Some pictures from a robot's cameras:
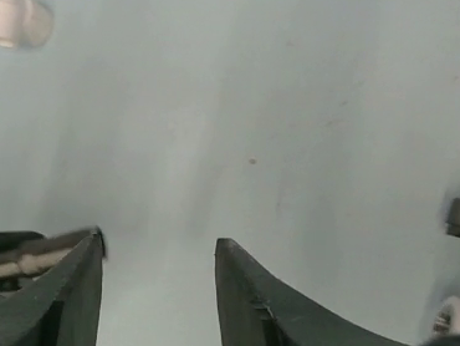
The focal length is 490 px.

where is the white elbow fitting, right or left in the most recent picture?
Left.
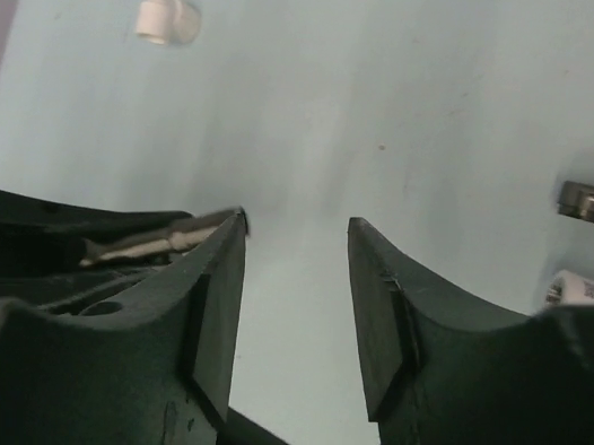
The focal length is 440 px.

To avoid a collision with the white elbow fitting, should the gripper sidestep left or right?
Right.
